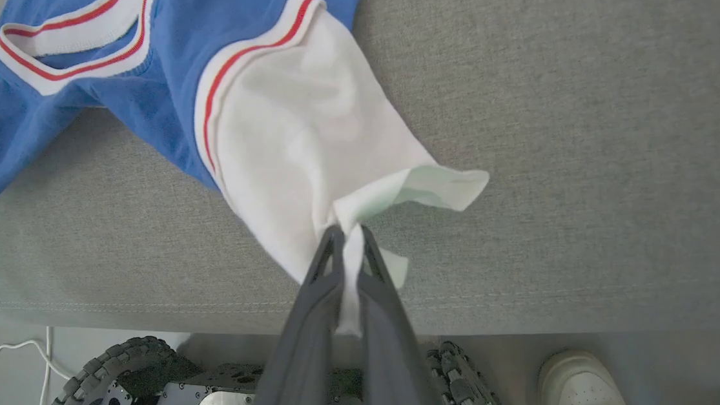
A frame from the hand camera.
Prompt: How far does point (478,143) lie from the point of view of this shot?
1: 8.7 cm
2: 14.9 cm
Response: 2

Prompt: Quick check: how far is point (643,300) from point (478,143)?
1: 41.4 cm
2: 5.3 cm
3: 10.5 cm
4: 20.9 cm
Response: 3

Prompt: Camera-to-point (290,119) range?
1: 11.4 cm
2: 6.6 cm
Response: 1

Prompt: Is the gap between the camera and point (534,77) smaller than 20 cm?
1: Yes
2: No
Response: 1

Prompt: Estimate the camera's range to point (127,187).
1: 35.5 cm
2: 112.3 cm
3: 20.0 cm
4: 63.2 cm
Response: 3

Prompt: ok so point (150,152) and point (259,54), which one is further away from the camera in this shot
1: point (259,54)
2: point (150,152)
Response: 2

